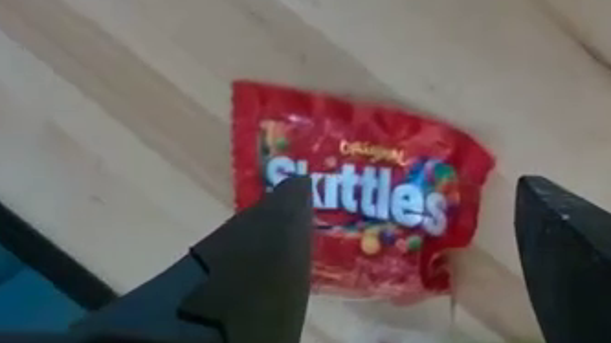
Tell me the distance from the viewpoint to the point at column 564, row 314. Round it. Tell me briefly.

9 centimetres, roughly.

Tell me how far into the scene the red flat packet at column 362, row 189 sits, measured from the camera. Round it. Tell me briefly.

The camera is 16 centimetres from the red flat packet at column 362, row 189.

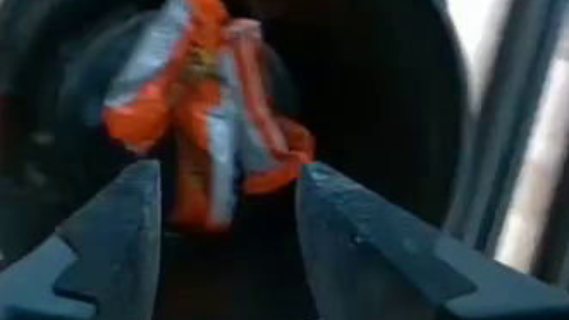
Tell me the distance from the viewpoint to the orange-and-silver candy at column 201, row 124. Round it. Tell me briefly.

24 centimetres, roughly.

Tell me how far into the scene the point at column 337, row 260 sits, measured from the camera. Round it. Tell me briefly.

The camera is 9 centimetres from the point at column 337, row 260.

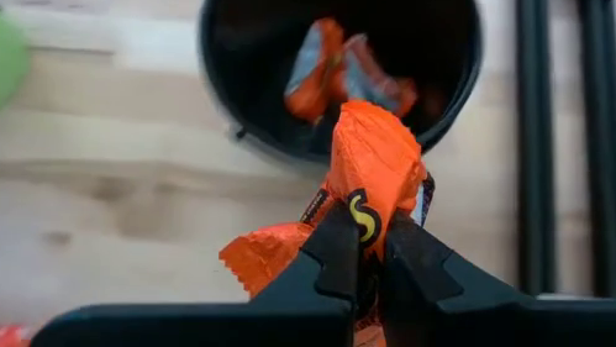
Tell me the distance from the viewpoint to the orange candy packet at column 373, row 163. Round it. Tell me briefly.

10 centimetres, roughly.

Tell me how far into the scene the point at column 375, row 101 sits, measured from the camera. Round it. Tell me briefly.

The camera is 28 centimetres from the point at column 375, row 101.

